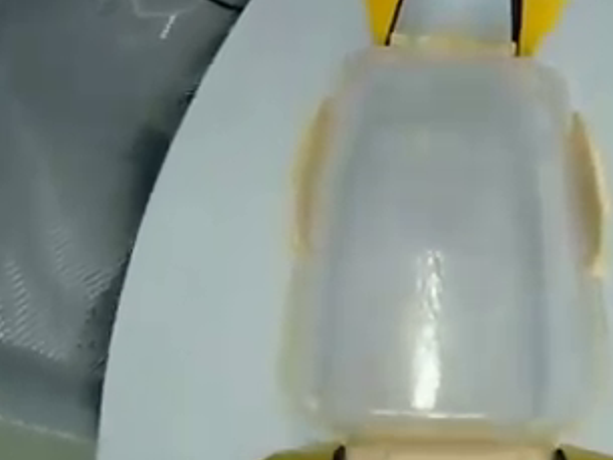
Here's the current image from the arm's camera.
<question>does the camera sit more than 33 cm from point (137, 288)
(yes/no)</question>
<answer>No</answer>
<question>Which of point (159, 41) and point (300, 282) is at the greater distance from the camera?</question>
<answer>point (159, 41)</answer>
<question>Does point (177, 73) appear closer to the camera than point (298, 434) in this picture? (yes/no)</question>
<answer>No</answer>
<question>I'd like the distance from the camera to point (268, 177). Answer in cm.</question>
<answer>25.9</answer>
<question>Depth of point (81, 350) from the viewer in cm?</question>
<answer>23.3</answer>
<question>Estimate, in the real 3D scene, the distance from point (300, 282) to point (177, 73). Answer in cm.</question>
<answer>24.7</answer>
